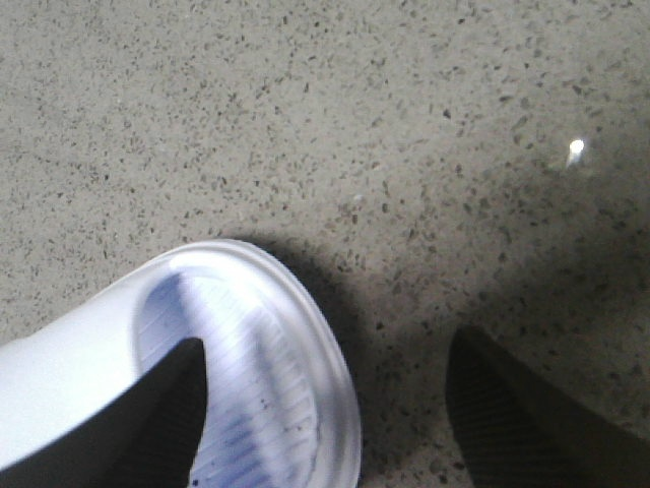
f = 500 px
how far away is the surface at (114, 81) from the camera in this shot
Report lengths in inches. Just the number. Answer: 9.2
Report the depth difference of the surface at (282, 165) with respect to the surface at (514, 295). Report lengths in inches. Just the number. Answer: 1.8
Which of the surface at (425, 119) or the surface at (53, 278) is the shorter distance from the camera? Answer: surface at (425, 119)
the depth at the surface at (567, 119) (inches)? Just the number. Answer: 5.3
In this picture, how far from the camera is the surface at (63, 67) (inches)? Just the number. Answer: 10.1
